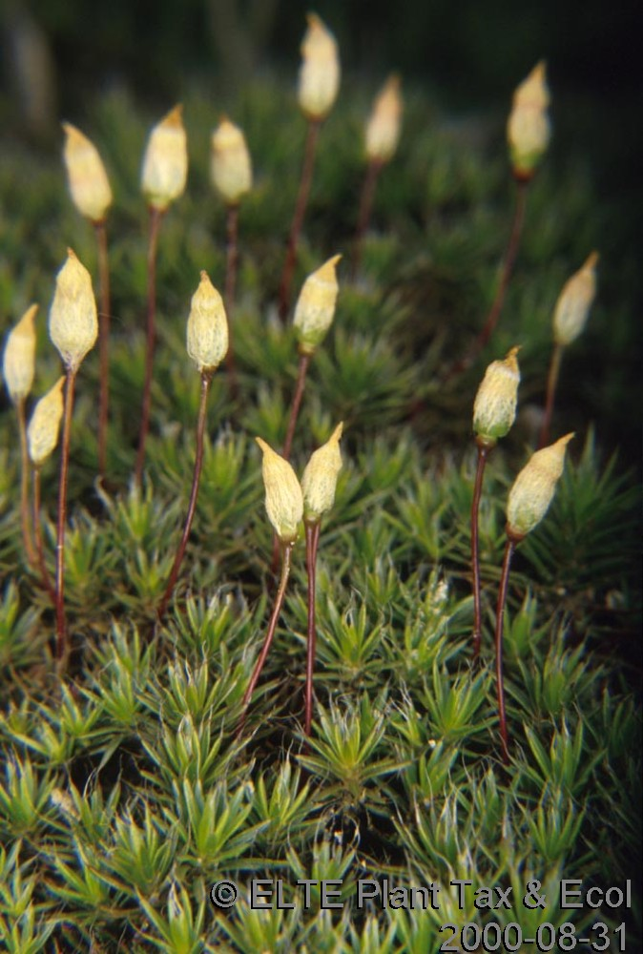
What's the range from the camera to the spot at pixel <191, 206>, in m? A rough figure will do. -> The spot at pixel <191, 206> is at a depth of 0.14 metres.
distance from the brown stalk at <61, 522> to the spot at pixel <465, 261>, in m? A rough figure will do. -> A string stretched from the brown stalk at <61, 522> to the spot at pixel <465, 261> would measure 0.05 metres.
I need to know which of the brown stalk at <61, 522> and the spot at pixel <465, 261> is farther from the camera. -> When the brown stalk at <61, 522> and the spot at pixel <465, 261> are compared by camera distance, the farther is the spot at pixel <465, 261>.
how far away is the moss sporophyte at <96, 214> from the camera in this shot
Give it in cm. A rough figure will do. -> The range from the camera to the moss sporophyte at <96, 214> is 11 centimetres.
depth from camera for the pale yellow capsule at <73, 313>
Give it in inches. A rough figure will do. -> The camera is separated from the pale yellow capsule at <73, 313> by 4 inches.
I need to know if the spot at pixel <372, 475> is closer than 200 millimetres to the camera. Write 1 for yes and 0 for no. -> 1
